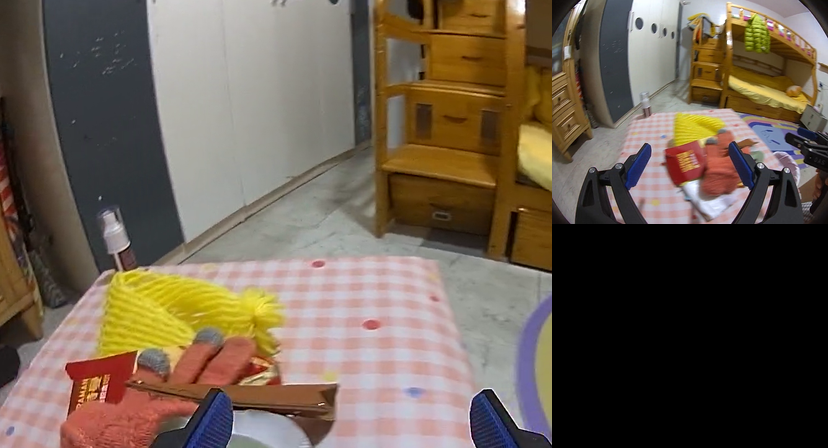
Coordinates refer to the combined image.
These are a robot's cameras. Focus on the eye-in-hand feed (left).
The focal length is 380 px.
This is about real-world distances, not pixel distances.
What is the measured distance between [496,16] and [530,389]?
1.956 m

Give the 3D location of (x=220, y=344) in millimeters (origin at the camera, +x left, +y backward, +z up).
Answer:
(41, -258, -83)

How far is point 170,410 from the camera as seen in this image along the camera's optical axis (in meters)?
0.176

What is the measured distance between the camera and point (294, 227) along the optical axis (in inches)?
64.03

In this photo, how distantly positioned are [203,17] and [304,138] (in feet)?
3.034

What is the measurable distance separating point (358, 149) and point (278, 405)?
8.439ft

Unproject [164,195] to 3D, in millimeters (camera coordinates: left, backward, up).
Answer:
(407, -1351, 111)

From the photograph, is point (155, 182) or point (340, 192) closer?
point (155, 182)

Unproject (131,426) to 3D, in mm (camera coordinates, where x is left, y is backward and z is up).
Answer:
(81, -170, -99)

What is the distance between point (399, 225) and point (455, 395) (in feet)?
4.311

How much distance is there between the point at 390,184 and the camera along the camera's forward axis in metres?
1.432

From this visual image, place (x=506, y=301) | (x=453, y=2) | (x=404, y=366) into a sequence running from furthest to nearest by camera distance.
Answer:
(x=453, y=2) → (x=506, y=301) → (x=404, y=366)

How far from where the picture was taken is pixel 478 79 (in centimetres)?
159.1

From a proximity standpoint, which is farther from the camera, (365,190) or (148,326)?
(365,190)

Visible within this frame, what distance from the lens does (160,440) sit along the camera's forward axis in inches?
3.22

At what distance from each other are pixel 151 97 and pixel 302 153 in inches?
40.08

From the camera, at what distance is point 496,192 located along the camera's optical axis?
1108 mm

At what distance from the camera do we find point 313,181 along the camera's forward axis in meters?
2.171

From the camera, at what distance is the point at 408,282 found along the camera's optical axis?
1.302ft

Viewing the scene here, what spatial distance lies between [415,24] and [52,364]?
168.6cm

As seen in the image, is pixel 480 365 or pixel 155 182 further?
pixel 155 182

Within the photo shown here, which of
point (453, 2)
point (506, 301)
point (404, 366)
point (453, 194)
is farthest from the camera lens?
point (453, 2)

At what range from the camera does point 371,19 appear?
7.976ft
